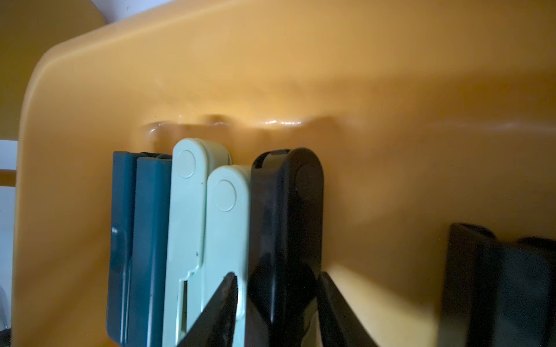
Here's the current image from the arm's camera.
Determine how far the end effector tips are from the black pruning pliers at (285, 210). No need to be exact. Reply in plain English.
Roughly 4 cm.
